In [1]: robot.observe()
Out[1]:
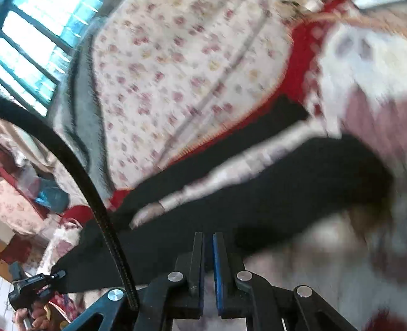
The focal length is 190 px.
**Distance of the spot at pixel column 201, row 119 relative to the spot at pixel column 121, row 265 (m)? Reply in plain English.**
~0.42 m

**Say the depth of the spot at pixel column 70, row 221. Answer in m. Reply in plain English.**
It's roughly 0.73 m from the lens.

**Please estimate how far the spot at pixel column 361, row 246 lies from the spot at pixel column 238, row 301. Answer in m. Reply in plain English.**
Estimated: 0.11 m.

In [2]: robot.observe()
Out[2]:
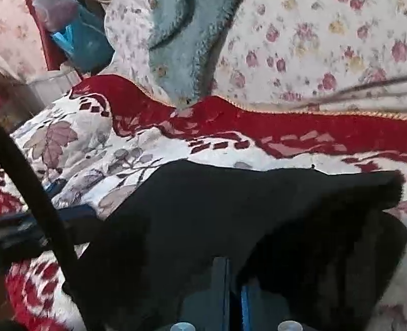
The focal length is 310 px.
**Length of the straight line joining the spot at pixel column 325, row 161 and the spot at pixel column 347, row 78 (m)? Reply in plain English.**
Somewhere around 0.15 m.

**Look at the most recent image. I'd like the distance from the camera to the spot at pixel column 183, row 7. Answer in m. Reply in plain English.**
Somewhere near 0.60 m.

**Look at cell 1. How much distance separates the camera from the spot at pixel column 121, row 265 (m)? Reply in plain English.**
It's 0.06 m away.

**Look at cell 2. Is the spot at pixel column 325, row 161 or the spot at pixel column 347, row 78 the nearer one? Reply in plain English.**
Closer: the spot at pixel column 325, row 161

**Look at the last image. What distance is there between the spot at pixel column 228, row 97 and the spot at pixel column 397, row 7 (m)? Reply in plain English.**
Straight line: 0.35 m.

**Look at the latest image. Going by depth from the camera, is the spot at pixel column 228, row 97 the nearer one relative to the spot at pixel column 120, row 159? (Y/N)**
N

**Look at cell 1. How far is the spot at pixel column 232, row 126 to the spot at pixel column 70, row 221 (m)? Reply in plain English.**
Roughly 0.83 m in a straight line.

